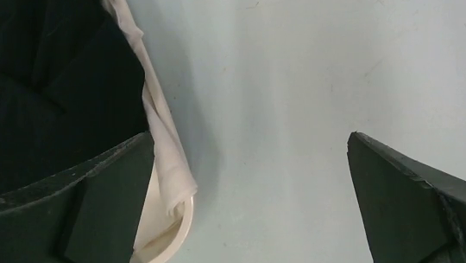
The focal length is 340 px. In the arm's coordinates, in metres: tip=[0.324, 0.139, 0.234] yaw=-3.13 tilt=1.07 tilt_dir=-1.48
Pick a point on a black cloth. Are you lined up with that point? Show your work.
Black cloth: pixel (59, 76)
Going straight down, the gripper lands at: (280, 153)
Offset right in the picture ≈ -0.147 m
Offset up in the picture ≈ 0.051 m
Picture right, in the arm's axes = (cos(yaw), sin(yaw)) = (cos(-3.13), sin(-3.13)) = (-1.000, -0.012)
Picture up, in the arm's axes = (-sin(yaw), cos(yaw)) = (0.012, -1.000)
Move = offset right * picture right + offset up * picture up = -0.147 * (-1.000, -0.012) + 0.051 * (0.012, -1.000) = (0.148, -0.049) m
Goal = tip + move = (0.324, 0.139) + (0.148, -0.049) = (0.472, 0.090) m
Distance to move = sqrt(0.148^2 + (-0.049)^2) = 0.156 m
Lined up (within 0.02 m)? 0.156 >= 0.02, so no
